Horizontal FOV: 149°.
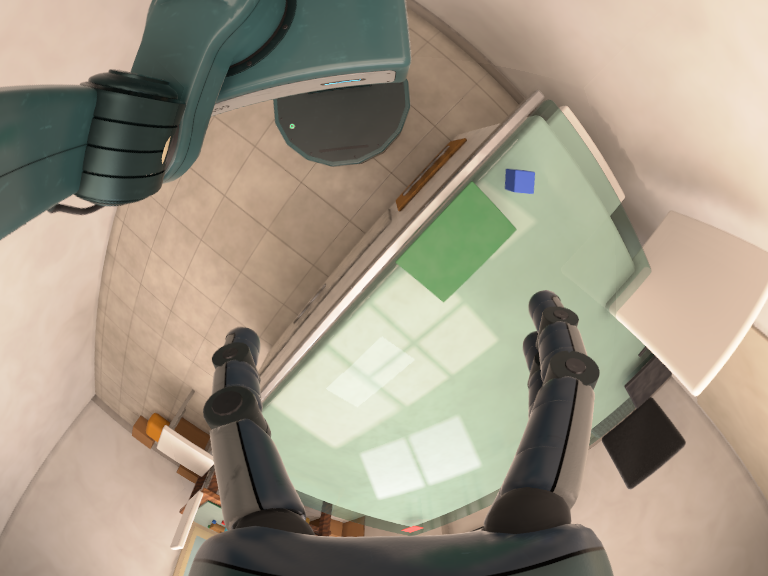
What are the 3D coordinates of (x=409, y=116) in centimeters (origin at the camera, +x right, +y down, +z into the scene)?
(11.4, -76.6, 116.7)

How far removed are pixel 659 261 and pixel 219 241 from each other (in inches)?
73.62

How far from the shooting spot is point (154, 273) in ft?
4.865

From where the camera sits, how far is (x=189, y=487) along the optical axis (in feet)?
7.540

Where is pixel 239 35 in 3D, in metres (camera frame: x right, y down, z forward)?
(-0.125, -0.218, 0.167)

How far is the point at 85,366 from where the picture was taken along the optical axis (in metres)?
1.706

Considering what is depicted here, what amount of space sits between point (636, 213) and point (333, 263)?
1.502m

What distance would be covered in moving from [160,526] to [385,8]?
12.694ft

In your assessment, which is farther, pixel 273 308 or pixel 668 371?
pixel 273 308

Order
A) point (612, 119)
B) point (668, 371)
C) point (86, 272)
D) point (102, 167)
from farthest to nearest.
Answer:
1. point (86, 272)
2. point (668, 371)
3. point (612, 119)
4. point (102, 167)

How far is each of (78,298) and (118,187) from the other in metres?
2.273

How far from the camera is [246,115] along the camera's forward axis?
114.1 cm

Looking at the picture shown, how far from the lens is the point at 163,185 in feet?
4.133

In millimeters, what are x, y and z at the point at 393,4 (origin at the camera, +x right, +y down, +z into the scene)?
(9, -278, 195)

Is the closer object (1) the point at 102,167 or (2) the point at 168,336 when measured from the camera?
(1) the point at 102,167

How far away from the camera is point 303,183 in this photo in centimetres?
129.6

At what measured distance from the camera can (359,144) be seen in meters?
1.008

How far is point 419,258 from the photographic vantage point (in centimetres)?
58.1

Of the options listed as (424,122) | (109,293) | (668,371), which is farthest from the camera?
(109,293)

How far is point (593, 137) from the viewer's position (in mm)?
853

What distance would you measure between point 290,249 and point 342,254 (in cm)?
26.8

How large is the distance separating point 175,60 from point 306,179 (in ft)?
3.921

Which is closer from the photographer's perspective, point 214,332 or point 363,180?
point 363,180
